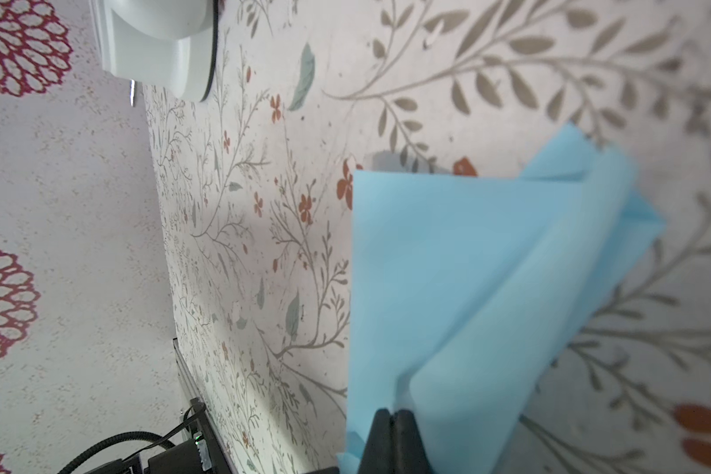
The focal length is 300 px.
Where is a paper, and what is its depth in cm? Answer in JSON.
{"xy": [464, 279], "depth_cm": 7.6}
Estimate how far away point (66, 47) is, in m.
0.462
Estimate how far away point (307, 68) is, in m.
0.116
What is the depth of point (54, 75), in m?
0.457
